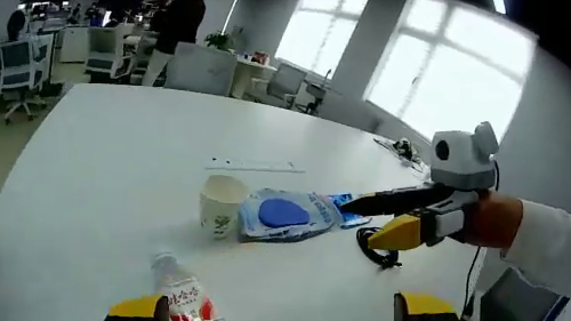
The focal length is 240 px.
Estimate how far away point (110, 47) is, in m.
1.669
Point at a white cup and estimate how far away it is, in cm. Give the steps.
Location: (224, 193)
Endpoints: (209, 234), (229, 176)
Apparent size = sqrt((229 - 209)^2 + (234 - 176)^2) = 61 px
True size ≈ 9.3 cm
Depth = focal length * true size / apparent size = 240 * 9.3 / 61 = 36.6 cm
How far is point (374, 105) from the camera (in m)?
2.677
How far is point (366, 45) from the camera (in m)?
2.628
